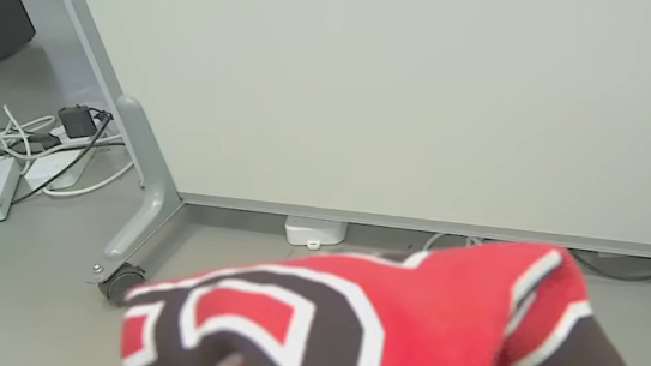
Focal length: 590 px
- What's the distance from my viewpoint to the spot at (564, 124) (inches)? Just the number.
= 25.5
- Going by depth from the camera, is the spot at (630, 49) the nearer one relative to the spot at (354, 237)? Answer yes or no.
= yes
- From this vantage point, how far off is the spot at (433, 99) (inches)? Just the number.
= 27.5
